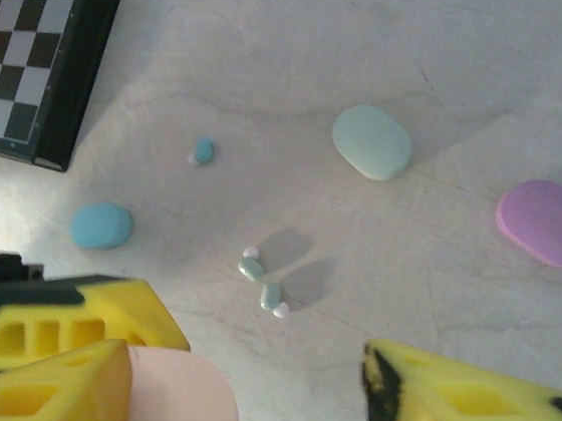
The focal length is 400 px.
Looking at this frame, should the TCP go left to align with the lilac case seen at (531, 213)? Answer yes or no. no
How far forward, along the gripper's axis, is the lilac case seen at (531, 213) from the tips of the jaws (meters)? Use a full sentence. To be level with the lilac case seen at (531, 213), the gripper must still advance 0.141 meters.
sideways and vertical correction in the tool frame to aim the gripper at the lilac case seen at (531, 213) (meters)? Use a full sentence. Aligning the claw with the lilac case seen at (531, 213) in gripper coordinates takes 0.171 meters to the right and 0.030 meters down.
